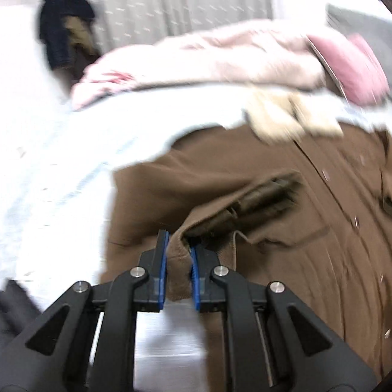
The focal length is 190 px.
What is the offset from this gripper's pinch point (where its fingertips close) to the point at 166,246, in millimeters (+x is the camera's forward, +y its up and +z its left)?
(-34, 5, 4)

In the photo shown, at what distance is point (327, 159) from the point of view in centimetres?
28.8

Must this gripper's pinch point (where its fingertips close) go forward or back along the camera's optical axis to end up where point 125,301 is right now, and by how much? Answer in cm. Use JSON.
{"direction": "back", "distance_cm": 7.2}

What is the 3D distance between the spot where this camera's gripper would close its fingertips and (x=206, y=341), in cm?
14.0

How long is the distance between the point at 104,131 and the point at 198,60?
42.2 cm

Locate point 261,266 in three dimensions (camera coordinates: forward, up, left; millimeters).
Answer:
(201, -84, -80)

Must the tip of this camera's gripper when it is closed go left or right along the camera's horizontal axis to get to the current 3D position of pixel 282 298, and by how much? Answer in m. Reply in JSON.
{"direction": "right", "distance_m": 0.049}

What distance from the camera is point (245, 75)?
532 millimetres

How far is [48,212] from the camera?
296 millimetres

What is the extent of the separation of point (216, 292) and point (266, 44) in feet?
2.613

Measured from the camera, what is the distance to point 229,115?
0.432m

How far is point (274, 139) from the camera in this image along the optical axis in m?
0.316

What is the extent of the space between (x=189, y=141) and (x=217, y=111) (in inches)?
6.57

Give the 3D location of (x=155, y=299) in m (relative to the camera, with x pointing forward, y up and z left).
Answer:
(0.065, -0.042, 0.015)

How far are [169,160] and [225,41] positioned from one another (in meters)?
0.653

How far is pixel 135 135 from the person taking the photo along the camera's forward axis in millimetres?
415

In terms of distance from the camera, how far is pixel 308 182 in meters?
0.268

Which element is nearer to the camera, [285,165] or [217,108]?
[285,165]

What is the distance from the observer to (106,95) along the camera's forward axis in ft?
2.040

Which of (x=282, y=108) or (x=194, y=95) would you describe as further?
(x=194, y=95)

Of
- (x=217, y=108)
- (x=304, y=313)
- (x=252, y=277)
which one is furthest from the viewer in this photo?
(x=217, y=108)

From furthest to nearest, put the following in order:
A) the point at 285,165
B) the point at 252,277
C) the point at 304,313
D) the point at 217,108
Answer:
the point at 217,108 → the point at 285,165 → the point at 252,277 → the point at 304,313

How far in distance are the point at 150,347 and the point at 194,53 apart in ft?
2.794

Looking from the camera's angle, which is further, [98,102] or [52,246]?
[98,102]

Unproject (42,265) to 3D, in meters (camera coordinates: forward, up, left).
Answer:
(0.221, -0.125, 0.262)

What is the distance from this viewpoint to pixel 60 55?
917 millimetres
